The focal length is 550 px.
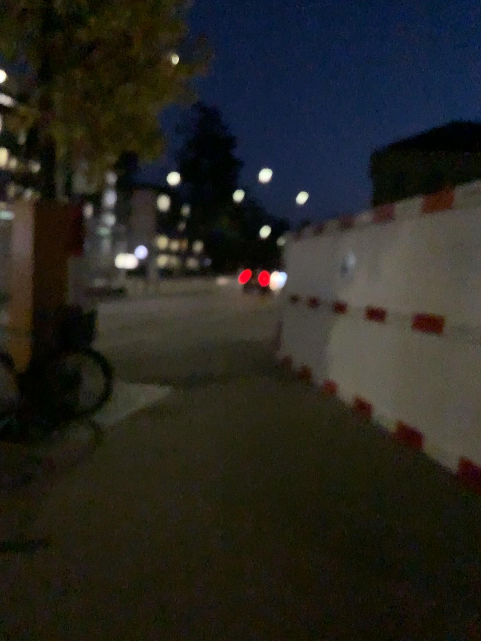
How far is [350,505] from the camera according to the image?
10.8 feet

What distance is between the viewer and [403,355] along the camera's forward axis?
496cm

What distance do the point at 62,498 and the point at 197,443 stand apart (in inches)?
53.1

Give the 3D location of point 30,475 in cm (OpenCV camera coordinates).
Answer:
(-136, 105, 355)

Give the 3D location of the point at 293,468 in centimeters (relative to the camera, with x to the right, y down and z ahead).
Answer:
(38, 111, 391)

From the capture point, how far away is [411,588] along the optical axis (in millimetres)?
2463

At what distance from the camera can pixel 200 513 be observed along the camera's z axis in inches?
122

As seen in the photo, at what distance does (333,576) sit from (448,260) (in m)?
2.66

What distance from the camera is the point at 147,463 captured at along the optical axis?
3859 millimetres

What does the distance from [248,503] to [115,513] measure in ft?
2.55

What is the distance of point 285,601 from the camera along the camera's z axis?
2.32 m

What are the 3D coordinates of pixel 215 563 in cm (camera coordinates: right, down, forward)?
(-11, 118, 259)

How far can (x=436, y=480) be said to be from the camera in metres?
3.82

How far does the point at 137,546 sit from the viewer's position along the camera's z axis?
2.71 m

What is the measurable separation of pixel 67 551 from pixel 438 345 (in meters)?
3.10

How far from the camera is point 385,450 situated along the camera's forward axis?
442 centimetres
